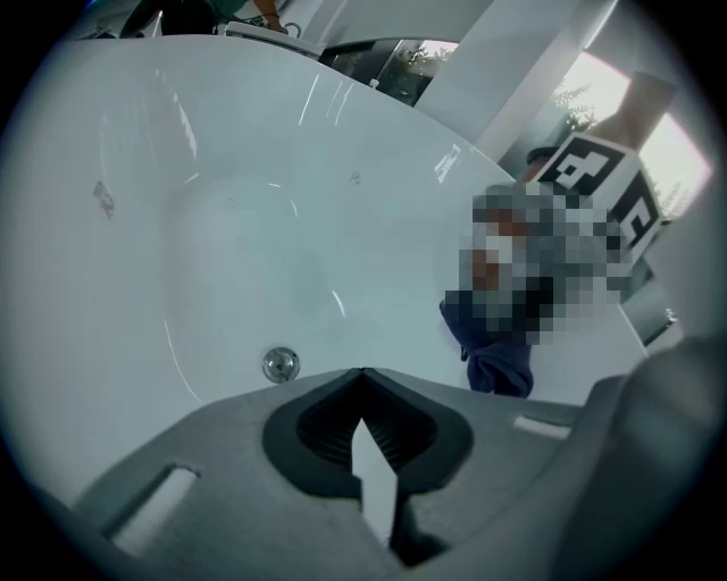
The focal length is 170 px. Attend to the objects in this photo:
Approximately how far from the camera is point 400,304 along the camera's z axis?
0.325 meters

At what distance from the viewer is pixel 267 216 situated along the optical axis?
17.72 inches

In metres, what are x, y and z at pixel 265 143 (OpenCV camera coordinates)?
(-0.355, -0.526, 0.461)

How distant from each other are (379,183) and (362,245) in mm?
148

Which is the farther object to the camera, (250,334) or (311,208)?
(311,208)

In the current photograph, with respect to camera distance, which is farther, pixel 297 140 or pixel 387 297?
pixel 297 140

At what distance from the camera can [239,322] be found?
285mm

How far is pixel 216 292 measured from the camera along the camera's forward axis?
290mm

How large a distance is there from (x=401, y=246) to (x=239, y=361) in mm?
375

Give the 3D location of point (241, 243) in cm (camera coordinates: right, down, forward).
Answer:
(-30.6, -11.2, 37.2)

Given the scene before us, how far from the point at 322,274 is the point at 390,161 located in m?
0.305

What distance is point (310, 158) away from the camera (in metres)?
0.456

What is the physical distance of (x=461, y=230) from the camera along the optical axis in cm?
26.0

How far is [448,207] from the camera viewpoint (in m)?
0.268

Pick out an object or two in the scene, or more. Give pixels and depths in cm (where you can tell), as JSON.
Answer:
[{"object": "cloth", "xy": [500, 358]}, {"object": "drain", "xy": [281, 364], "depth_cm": 28.4}]

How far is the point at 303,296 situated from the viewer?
37.2 cm

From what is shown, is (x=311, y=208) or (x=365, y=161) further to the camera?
(x=311, y=208)

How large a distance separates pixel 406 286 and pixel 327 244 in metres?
0.231
